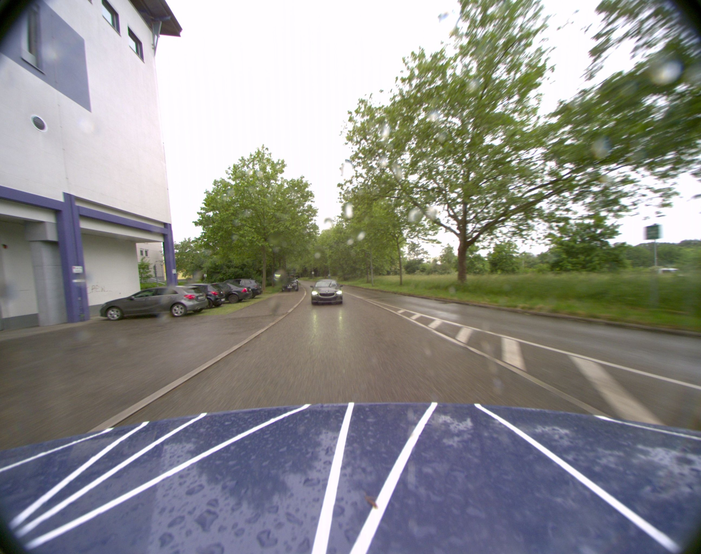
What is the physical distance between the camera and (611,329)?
654cm

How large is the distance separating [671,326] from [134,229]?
74.7 ft

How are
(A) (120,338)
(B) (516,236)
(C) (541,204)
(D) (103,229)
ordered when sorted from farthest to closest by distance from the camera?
(B) (516,236) → (C) (541,204) → (D) (103,229) → (A) (120,338)

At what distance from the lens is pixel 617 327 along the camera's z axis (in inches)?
253

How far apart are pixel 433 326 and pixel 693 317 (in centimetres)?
630

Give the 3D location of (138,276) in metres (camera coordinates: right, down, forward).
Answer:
(-15.10, -0.23, 17.41)

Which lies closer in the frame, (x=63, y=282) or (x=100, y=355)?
(x=100, y=355)

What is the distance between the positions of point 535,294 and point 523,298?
51 centimetres

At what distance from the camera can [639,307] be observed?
7.61 m

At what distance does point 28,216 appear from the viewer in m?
9.72

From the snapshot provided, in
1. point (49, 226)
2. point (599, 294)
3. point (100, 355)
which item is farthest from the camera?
point (49, 226)

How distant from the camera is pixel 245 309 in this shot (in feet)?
45.7

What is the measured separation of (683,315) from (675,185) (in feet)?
27.8

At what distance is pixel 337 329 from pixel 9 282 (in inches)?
562

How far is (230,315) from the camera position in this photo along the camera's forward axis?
12.1 m

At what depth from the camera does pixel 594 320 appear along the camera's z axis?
700 cm

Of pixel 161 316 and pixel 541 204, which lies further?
pixel 541 204

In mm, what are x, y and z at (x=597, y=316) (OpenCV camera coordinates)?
(7155, 1061, 7170)

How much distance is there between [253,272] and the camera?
43619mm

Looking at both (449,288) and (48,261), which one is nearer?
(48,261)

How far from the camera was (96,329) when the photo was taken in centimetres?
976

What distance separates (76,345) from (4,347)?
2562 mm

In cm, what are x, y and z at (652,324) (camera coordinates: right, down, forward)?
(728, 109, 597)
